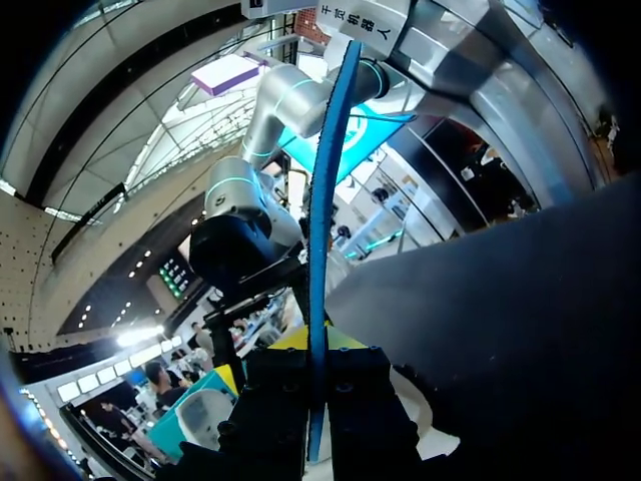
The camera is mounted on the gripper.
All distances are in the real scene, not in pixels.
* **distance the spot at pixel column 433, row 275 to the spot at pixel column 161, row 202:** 6.47 m
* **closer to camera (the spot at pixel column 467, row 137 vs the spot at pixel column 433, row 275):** the spot at pixel column 433, row 275
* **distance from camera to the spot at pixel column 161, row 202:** 4.69 m
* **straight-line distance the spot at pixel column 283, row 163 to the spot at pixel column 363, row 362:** 7.15 m
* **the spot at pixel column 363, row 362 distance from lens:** 0.07 m
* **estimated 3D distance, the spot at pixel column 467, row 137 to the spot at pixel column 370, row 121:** 1.06 m
